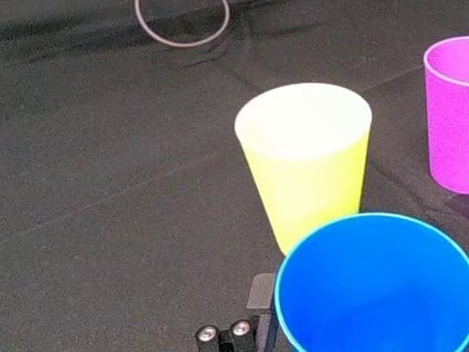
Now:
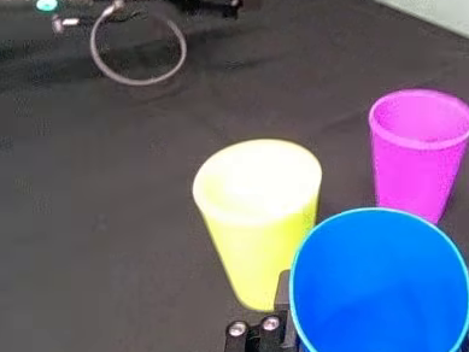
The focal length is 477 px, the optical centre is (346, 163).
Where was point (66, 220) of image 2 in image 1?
[109, 174]
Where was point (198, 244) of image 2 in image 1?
[240, 199]
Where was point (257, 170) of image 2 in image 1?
[302, 112]
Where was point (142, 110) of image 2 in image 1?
[186, 73]
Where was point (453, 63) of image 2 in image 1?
out of view
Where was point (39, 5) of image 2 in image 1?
out of view
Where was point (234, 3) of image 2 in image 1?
out of view
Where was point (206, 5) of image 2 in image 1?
out of view
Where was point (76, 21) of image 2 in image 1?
out of view
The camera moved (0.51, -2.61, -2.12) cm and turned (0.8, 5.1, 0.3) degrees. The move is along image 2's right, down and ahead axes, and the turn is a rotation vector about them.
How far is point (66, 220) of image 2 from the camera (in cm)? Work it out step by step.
Match in image 1: (109, 174)
Lens distortion: small
Without the rotation = (109, 174) rotated by (-0.8, -5.1, -0.3) degrees = (53, 183)
Shift in y = 183 − 220 = -37 px
Pixels from centre = 183 − 163 = 20 px
Depth = (focal length × move down − pixels from centre × move ahead) ÷ shift = (477 × (-2.61) − 20 × (-2.12)) ÷ (-37) = (-1244.97 − (-42.4)) ÷ (-37) = -1202.57 ÷ (-37) = 32.5 cm
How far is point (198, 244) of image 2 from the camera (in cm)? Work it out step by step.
Match in image 1: (240, 199)
Lens distortion: small
Without the rotation = (240, 199) rotated by (-0.8, -5.1, -0.3) degrees = (194, 207)
Shift in y = 207 − 244 = -37 px
Pixels from centre = 207 − 163 = 44 px
Depth = (focal length × move down − pixels from centre × move ahead) ÷ shift = (477 × (-2.61) − 44 × (-2.12)) ÷ (-37) = (-1244.97 − (-93.28)) ÷ (-37) = -1151.69 ÷ (-37) = 31.1 cm
